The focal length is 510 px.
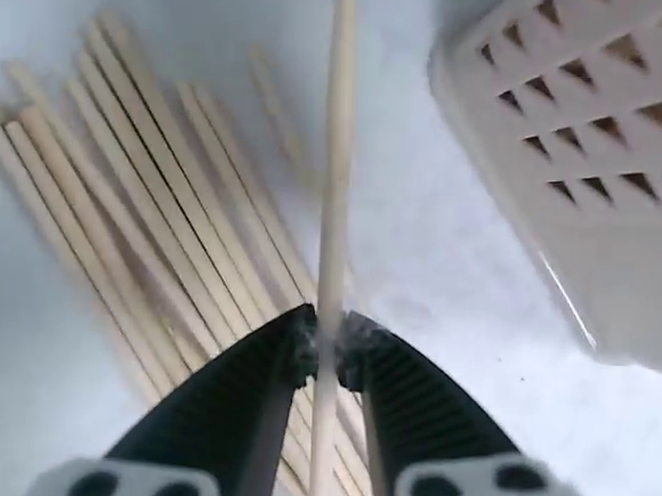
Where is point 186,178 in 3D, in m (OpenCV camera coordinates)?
(-0.047, -0.023, 0.169)

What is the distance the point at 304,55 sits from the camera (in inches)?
6.80

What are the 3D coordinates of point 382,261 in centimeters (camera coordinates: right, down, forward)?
(1.8, 0.5, 18.1)

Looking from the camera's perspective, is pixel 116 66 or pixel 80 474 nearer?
pixel 80 474

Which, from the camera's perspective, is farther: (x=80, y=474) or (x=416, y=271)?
(x=416, y=271)

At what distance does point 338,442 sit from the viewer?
181mm

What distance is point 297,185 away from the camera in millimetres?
174

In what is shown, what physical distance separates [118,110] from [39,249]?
0.05 meters

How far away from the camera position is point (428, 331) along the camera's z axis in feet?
0.61

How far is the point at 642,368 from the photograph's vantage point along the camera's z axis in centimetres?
20.1

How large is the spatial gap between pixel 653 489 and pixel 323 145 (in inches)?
7.51

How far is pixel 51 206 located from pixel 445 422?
0.14 m

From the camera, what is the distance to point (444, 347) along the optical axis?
186 mm

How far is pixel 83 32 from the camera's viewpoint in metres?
0.16

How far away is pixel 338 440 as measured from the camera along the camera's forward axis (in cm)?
18.1

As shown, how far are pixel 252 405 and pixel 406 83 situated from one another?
0.13 meters

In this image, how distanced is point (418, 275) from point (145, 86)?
110 mm

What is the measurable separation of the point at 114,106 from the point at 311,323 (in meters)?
0.10

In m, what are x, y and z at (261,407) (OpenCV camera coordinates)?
(-0.013, 0.030, 0.097)

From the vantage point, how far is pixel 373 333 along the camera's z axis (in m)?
0.12
